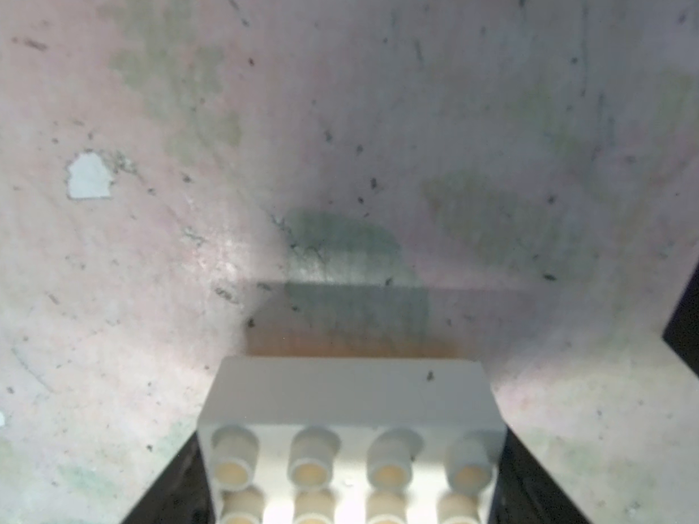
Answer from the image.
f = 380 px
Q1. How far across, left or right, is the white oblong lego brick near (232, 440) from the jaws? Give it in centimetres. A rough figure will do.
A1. Left by 2 centimetres

